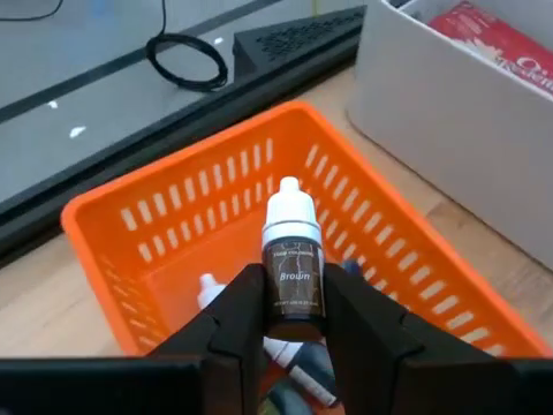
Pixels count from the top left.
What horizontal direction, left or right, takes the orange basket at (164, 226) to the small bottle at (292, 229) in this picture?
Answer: Right
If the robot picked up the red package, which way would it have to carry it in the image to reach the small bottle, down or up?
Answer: Down
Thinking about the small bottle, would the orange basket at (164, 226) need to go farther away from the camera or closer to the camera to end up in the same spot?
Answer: Closer
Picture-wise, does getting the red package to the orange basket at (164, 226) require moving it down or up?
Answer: Down
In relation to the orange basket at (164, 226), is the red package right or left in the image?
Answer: Right
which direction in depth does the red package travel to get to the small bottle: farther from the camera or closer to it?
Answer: Closer
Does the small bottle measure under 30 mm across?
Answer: Yep
